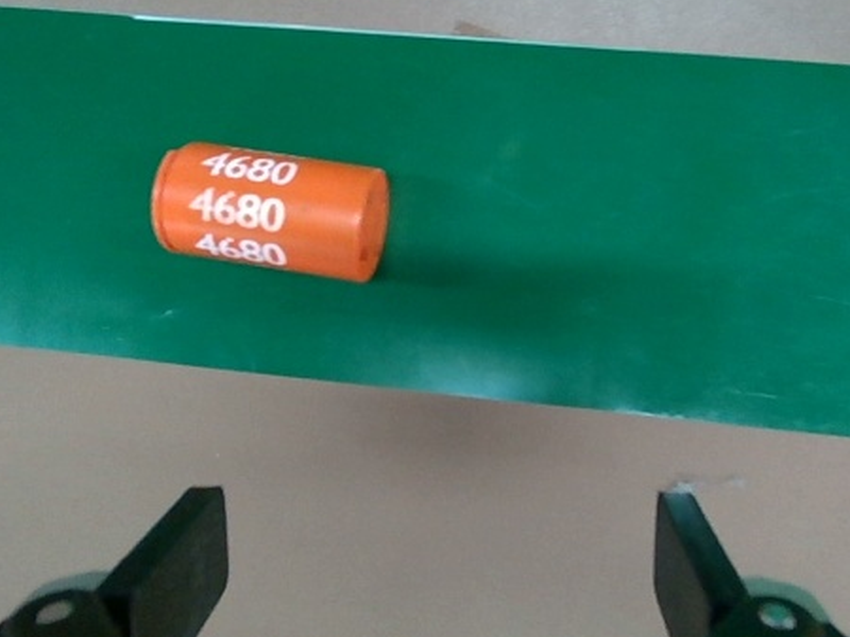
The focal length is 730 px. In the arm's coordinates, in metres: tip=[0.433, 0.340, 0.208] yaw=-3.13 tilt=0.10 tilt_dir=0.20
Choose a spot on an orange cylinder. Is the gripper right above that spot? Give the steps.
Orange cylinder: at (261, 208)
Where the gripper would land: (502, 341)
Offset right in the picture ≈ -0.087 m
Offset up in the picture ≈ 0.059 m
Picture right, in the arm's axes = (cos(yaw), sin(yaw)) = (cos(-3.13), sin(-3.13)) = (-1.000, -0.012)
Picture up, in the arm's axes = (-sin(yaw), cos(yaw)) = (0.012, -1.000)
Move = offset right × picture right + offset up × picture up = -0.087 × (-1.000, -0.012) + 0.059 × (0.012, -1.000) = (0.088, -0.058) m
Target = tip + move = (0.433, 0.340) + (0.088, -0.058) = (0.521, 0.282) m
Distance to move = √(0.088² + (-0.058)²) = 0.105 m
Lined up (within 0.02 m)? 0.105 ≥ 0.02, so no
